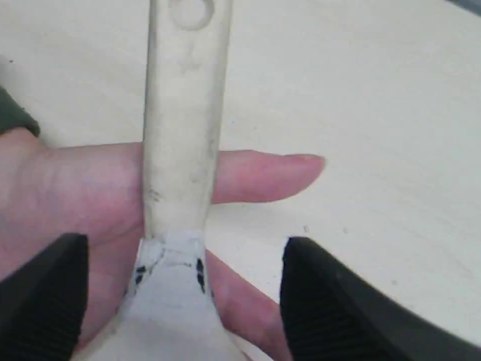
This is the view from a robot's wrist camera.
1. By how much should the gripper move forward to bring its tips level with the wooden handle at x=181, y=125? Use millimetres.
15 millimetres.
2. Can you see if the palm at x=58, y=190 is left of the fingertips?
Yes.
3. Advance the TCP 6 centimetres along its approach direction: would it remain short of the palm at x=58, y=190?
No.
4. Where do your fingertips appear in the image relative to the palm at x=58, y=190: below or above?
Below.
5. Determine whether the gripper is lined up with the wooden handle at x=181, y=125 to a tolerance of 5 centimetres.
Yes.
